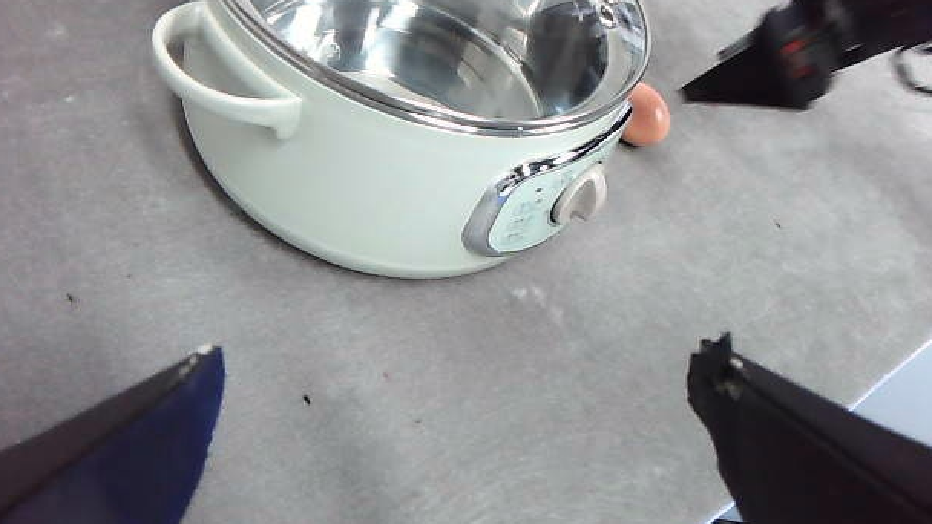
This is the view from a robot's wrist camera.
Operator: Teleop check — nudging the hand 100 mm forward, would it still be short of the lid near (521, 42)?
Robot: Yes
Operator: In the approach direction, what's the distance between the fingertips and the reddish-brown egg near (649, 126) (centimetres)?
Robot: Approx. 40.4 cm
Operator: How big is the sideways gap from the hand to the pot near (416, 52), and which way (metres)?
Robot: Left 0.030 m
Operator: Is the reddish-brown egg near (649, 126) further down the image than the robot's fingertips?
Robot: No
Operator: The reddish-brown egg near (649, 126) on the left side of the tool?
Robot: No
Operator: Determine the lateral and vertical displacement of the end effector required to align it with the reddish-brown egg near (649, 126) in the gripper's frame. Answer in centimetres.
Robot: Right 14.2 cm / down 4.2 cm
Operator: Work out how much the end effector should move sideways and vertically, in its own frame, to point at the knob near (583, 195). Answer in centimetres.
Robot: Right 6.4 cm / down 3.9 cm
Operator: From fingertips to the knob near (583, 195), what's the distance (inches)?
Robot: Approx. 9.4 in
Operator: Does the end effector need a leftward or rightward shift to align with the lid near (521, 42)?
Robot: Right
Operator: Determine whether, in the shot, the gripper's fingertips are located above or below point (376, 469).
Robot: Above
